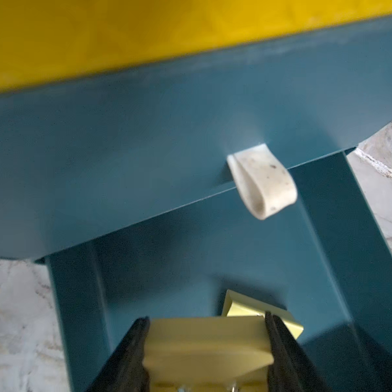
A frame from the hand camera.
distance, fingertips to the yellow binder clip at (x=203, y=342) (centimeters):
1.8
